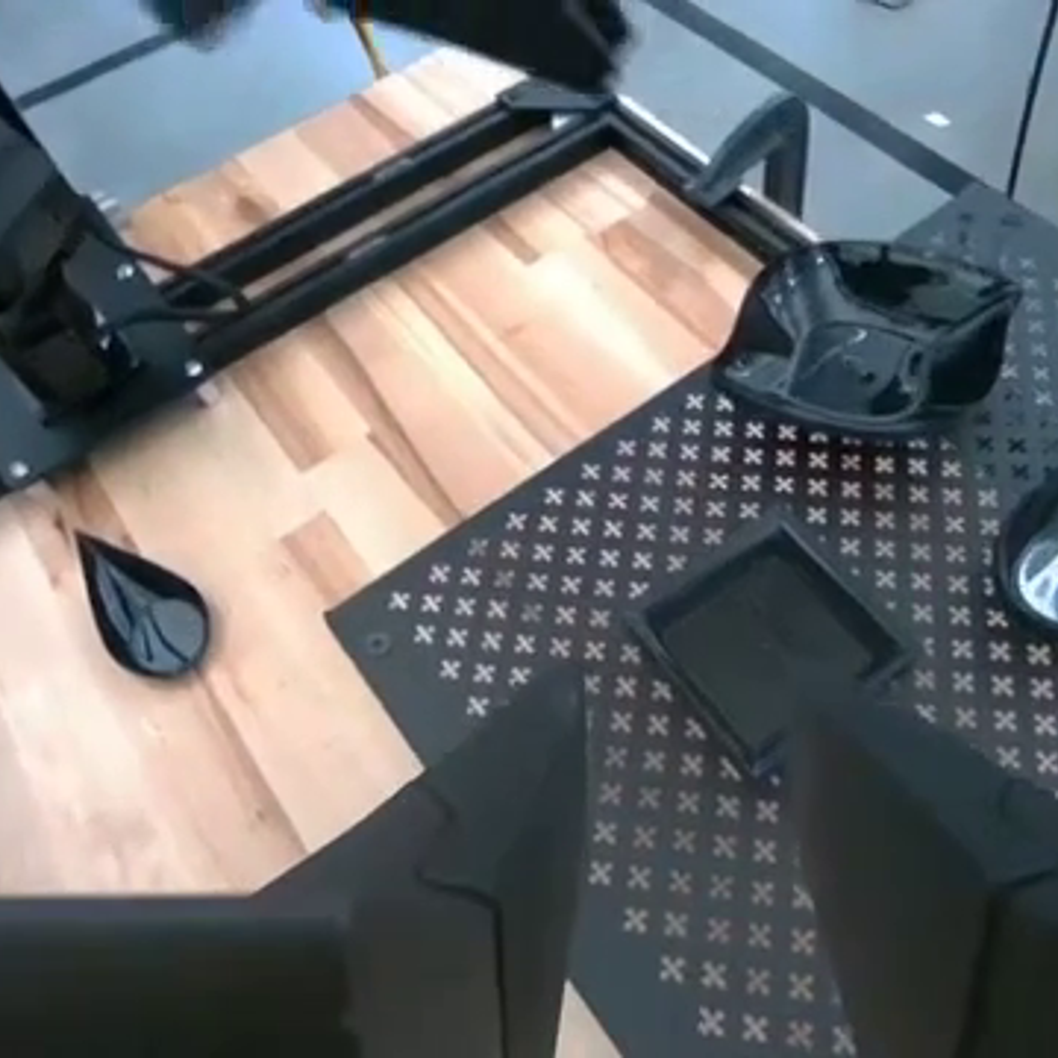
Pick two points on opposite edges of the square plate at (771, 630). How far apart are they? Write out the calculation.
True size ≈ 6.1 cm
Edges: (690, 702), (843, 581)
Size in pixels = √((843 − 690)² + (702 − 581)²) = 195 px
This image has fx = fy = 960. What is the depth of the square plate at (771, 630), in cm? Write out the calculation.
Distance = focal length × true size / size in pixels = 960 × 6.1 / 195 = 30.0 cm
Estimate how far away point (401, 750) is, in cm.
43.7
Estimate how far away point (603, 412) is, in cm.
52.8
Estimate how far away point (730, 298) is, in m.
0.563
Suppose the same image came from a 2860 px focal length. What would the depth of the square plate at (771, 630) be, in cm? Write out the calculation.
Distance = focal length × true size / size in pixels = 2860 × 6.1 / 195 = 89.5 cm
